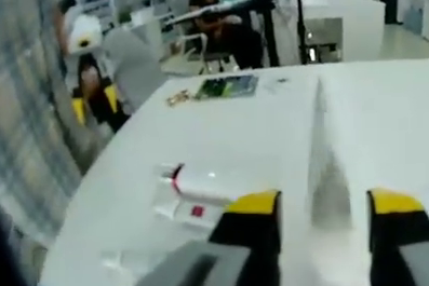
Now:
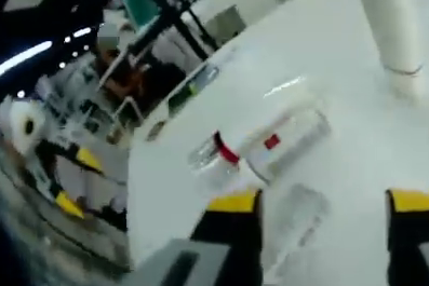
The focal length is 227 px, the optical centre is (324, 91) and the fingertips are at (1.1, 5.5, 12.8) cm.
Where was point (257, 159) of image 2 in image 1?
[182, 211]
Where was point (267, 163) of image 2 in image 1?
[183, 220]
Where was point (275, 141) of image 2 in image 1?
[199, 213]
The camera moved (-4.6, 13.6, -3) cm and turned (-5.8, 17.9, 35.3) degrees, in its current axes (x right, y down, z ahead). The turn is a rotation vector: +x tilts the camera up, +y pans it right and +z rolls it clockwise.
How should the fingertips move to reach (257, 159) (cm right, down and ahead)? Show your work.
Match in image 1: (182, 211)
Lens distortion: too large to triangulate
Estimated depth ≈ 18.9 cm
Right of the camera ≈ -5.9 cm
Down from the camera ≈ 6.1 cm
Offset = (right, down, depth) - fingertips = (-5.9, 6.1, 18.9) - (1.1, 5.5, 12.8) = (-7.0, 0.6, 6.1) cm
If I closed now, would that point be between the fingertips? no
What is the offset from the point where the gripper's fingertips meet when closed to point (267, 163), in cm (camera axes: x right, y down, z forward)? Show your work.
Match in image 1: (183, 220)
Lens distortion: too large to triangulate
Estimated depth ≈ 18.6 cm
Right of the camera ≈ -5.0 cm
Down from the camera ≈ 6.3 cm
Offset = (right, down, depth) - fingertips = (-5.0, 6.3, 18.6) - (1.1, 5.5, 12.8) = (-6.1, 0.8, 5.8) cm
If I closed now, would that point be between the fingertips? no
